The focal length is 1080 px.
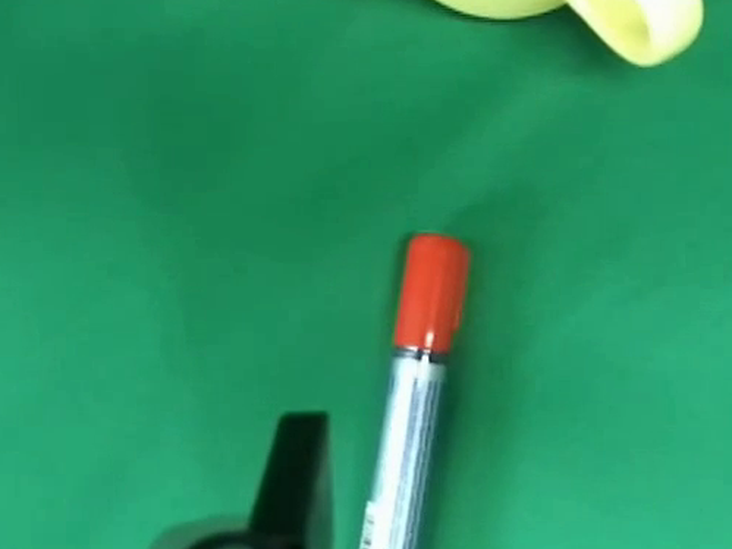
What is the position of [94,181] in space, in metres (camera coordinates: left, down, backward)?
(0.086, -0.030, -0.353)

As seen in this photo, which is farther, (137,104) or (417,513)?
(137,104)

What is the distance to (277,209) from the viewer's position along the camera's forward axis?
34.8 cm

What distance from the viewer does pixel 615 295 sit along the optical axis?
0.339 metres

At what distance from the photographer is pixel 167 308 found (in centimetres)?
34.9

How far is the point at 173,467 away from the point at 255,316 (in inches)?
2.17

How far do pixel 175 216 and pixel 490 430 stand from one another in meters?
0.122

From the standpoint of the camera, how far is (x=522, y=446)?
1.110 ft

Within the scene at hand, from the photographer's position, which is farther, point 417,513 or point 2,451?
point 2,451

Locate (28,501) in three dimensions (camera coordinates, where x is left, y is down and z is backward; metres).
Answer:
(0.108, 0.073, -0.348)

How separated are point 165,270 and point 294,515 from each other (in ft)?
0.760

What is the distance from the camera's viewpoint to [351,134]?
348 mm

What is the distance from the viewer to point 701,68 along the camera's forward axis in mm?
341

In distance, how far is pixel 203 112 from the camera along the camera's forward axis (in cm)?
35.1

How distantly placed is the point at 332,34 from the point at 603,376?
14.0cm

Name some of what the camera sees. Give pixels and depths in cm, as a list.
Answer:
- marker (420, 417): 32.5 cm

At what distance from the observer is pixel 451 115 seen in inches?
13.61
